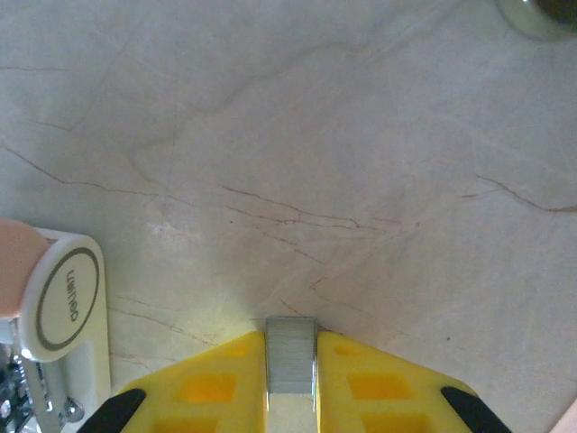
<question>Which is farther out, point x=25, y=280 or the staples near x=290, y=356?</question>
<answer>The farther one is the staples near x=290, y=356.</answer>
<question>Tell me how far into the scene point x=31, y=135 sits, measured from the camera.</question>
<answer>Approximately 0.07 metres.</answer>
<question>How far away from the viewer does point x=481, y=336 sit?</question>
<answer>Looks like 0.09 metres.</answer>
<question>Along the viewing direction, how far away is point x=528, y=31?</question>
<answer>0.06 metres from the camera.</answer>
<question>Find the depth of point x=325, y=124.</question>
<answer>Approximately 0.07 metres.</answer>
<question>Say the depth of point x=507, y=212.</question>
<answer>Maybe 0.08 metres.</answer>
